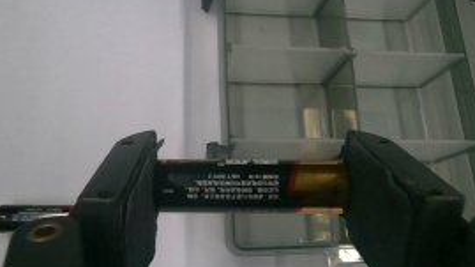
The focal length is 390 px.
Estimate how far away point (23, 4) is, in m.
0.233
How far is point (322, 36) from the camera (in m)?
0.238
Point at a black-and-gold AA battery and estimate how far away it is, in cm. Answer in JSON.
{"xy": [221, 184], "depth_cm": 8.4}
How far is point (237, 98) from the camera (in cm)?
22.8
